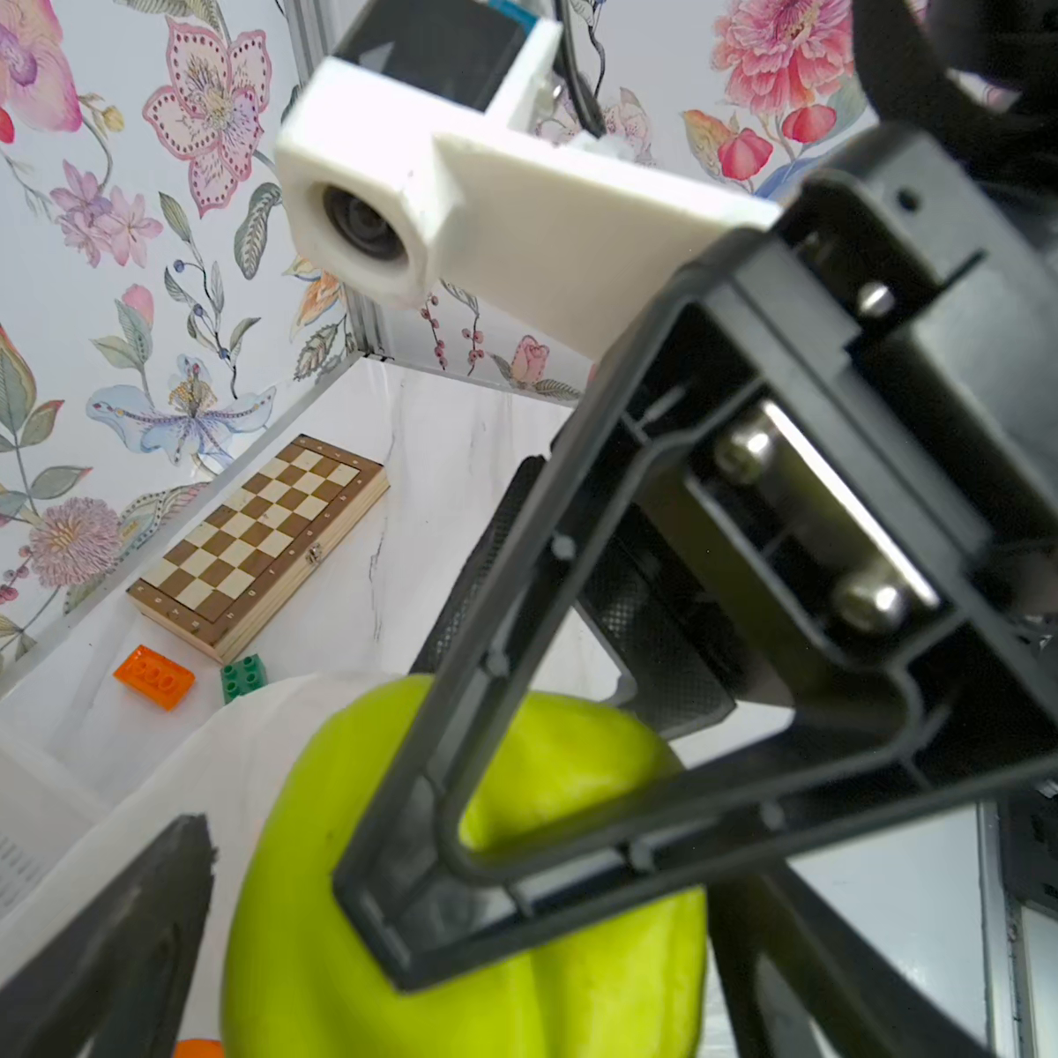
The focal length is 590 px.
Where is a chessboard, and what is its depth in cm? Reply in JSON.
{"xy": [239, 563], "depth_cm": 55.1}
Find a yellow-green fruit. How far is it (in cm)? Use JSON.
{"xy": [603, 994], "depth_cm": 6.7}
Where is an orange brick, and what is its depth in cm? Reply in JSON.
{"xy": [151, 674], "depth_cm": 50.2}
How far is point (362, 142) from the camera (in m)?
0.100
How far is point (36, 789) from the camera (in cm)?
34.5
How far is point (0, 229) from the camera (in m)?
0.474
